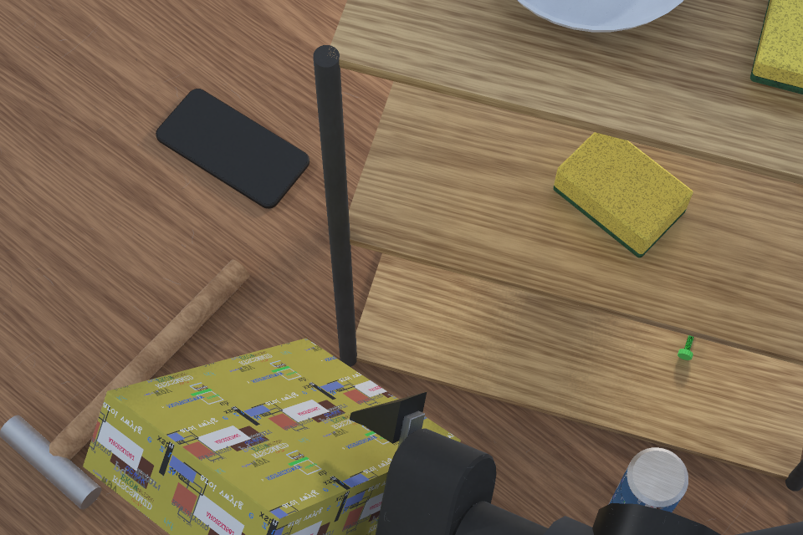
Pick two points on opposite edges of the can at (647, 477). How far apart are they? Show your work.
Actual size: about 5.5 cm
Edge pixels: (624, 474), (687, 483)
Size in the image = sqrt((687 - 624)^2 + (483 - 474)^2) = 64 px
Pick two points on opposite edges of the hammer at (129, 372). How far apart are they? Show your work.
Actual size: about 27.9 cm
Edge pixels: (40, 472), (231, 259)
Size in the image = sqrt((231 - 40)^2 + (472 - 259)^2) = 286 px
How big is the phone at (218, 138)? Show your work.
Actual size: about 15.6 cm
Edge pixels: (174, 110), (292, 185)
Size in the image = sqrt((292 - 174)^2 + (185 - 110)^2) = 140 px
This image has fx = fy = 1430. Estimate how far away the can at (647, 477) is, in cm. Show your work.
Distance = focal length * actual size / size in the image = 1430 * 5.5 / 64 = 122.9 cm
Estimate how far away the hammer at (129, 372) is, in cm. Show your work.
Distance = focal length * actual size / size in the image = 1430 * 27.9 / 286 = 139.5 cm
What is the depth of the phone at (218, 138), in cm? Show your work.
Distance = focal length * actual size / size in the image = 1430 * 15.6 / 140 = 159.3 cm
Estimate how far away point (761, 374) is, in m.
1.399
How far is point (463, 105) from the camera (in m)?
1.217
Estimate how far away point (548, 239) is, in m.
1.164
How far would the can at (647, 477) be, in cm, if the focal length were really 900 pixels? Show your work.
Distance = focal length * actual size / size in the image = 900 * 5.5 / 64 = 77.3 cm
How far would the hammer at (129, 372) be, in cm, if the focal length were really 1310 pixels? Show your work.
Distance = focal length * actual size / size in the image = 1310 * 27.9 / 286 = 127.8 cm
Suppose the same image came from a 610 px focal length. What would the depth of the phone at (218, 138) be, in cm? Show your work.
Distance = focal length * actual size / size in the image = 610 * 15.6 / 140 = 68.0 cm
